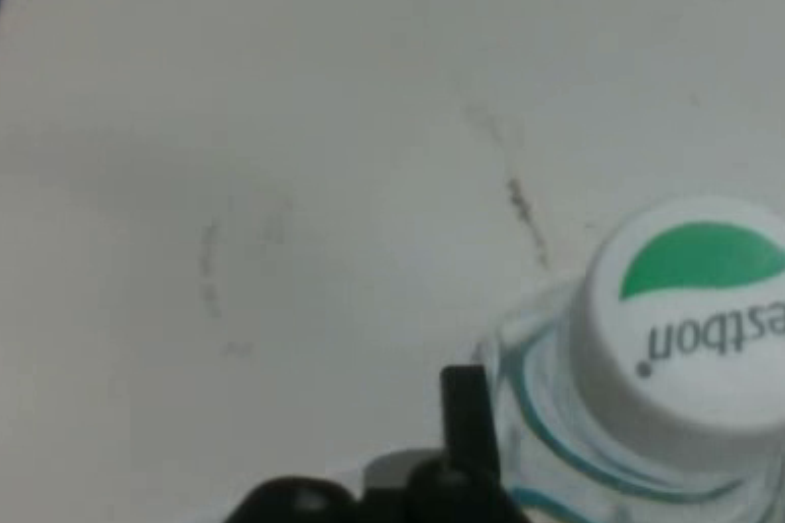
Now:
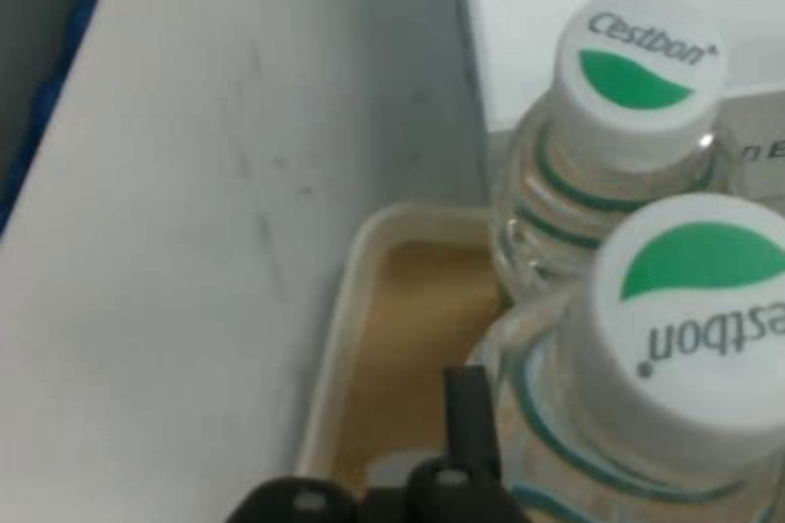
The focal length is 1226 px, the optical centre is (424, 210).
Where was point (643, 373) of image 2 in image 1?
moved
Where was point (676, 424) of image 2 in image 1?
moved
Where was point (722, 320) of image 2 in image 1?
moved
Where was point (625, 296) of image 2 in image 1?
moved
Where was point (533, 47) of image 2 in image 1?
out of view
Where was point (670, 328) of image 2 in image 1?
moved
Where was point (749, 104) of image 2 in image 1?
out of view
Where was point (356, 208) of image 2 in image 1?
out of view
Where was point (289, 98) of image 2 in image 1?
out of view
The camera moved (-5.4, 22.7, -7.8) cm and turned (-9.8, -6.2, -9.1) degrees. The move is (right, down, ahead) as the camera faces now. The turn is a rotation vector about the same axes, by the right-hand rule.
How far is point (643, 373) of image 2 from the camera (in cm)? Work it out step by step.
Same point in image 1: it moved, so can't triangulate
Depth by eye ≈ 13.8 cm
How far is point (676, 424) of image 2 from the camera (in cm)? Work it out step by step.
Same point in image 1: it moved, so can't triangulate
Depth by eye ≈ 13.6 cm
